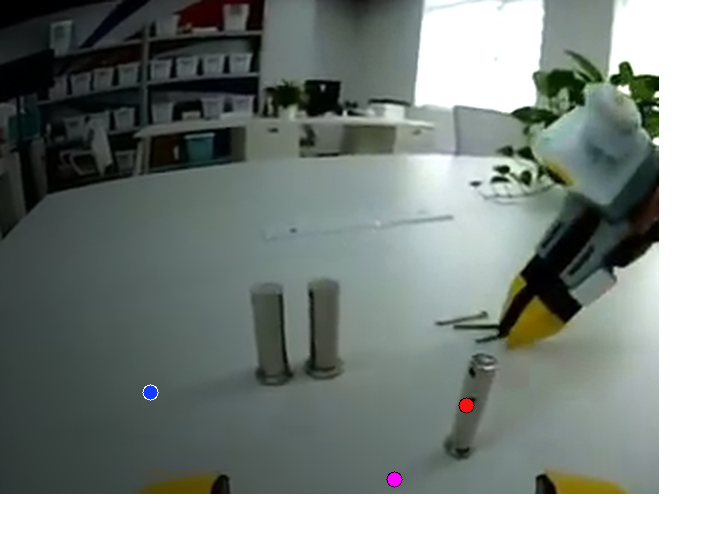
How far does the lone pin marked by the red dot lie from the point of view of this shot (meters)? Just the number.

0.18

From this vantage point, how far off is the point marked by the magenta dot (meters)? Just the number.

0.18

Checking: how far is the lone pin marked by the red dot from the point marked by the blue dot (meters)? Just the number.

0.20

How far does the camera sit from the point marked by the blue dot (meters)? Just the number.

0.24

